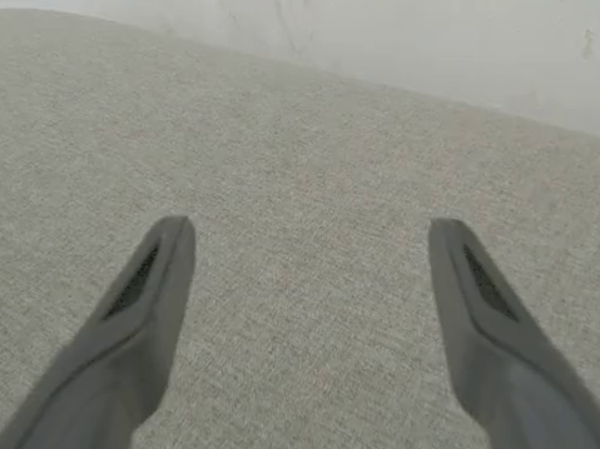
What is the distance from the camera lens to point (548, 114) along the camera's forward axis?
0.45 meters

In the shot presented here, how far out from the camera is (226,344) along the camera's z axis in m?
0.21

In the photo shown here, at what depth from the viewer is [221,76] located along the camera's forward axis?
39.0 centimetres

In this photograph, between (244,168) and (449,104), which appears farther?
(449,104)

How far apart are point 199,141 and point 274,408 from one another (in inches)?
6.29

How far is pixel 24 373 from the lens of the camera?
0.678 ft

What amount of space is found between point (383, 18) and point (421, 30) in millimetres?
33

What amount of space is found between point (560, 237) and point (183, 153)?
175 mm

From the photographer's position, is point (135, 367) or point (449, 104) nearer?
point (135, 367)

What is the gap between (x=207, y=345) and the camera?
8.26 inches

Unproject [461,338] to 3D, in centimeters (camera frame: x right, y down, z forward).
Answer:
(2.3, 1.6, 9.0)

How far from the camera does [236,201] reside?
26.7 centimetres

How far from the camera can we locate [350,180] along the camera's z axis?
27.8 centimetres

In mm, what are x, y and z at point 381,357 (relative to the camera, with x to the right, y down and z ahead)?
(26, 42, 202)

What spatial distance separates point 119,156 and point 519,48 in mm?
292

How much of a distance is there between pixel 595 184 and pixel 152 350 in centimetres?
24.4

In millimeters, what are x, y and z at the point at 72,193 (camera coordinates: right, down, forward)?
(-103, -14, 281)

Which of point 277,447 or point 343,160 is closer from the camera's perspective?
point 277,447

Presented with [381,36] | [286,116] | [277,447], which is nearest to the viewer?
[277,447]

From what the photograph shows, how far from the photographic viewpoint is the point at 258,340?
20.9 cm

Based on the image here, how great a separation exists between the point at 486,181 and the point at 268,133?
4.36 inches

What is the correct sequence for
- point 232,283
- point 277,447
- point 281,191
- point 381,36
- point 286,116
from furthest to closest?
point 381,36, point 286,116, point 281,191, point 232,283, point 277,447

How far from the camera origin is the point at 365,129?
0.32 metres
